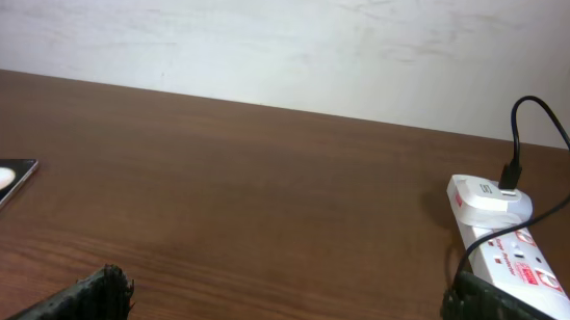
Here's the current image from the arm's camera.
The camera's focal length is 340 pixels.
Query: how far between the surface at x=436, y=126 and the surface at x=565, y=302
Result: roughly 38.8 cm
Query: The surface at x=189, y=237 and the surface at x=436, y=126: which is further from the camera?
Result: the surface at x=436, y=126
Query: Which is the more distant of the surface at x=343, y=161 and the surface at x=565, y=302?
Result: the surface at x=343, y=161
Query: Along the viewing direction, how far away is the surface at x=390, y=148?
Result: roughly 53.7 cm
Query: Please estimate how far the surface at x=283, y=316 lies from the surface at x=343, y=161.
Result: roughly 26.6 cm
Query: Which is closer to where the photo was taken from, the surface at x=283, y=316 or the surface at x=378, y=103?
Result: the surface at x=283, y=316
